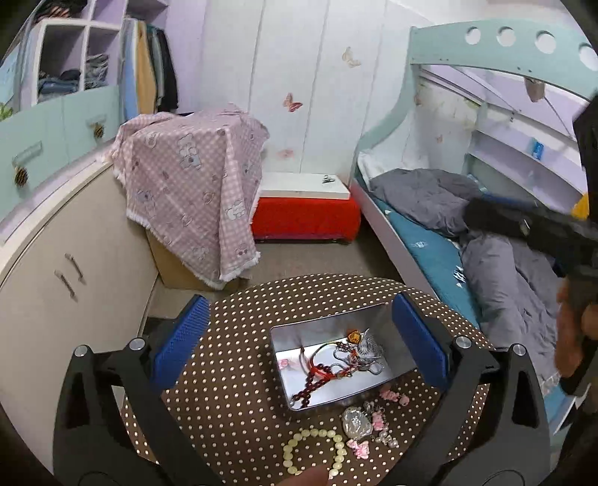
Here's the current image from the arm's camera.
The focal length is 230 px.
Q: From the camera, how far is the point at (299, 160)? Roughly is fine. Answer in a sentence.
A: The camera is 1.6 meters from the point at (299, 160).
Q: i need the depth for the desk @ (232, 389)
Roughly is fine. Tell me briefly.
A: 0.2 meters.
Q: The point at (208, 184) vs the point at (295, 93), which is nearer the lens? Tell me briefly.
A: The point at (208, 184), by the look of it.
